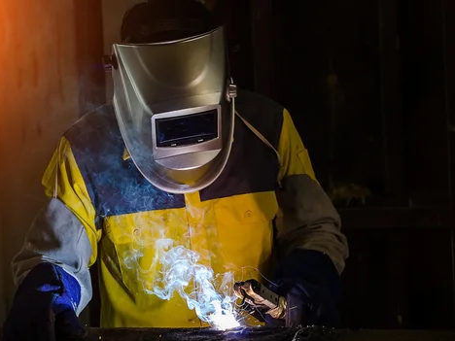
the yellow and gray jacket at (195, 222) camera range (feet) = 7.1
the welding electrode holder depth value (feet) = 6.3
the welder's glove at (42, 320) camera range (feet) = 6.0
nearest pick (the point at (269, 215), the point at (266, 53)) = point at (269, 215)
the yellow and gray jacket at (195, 222) → the welder's glove at (42, 320) length (feet) = 1.6
distance camera to the point at (431, 222) (feet) = 9.0
line length the welding electrode holder at (262, 298) to the point at (269, 215) (feet) = 1.1
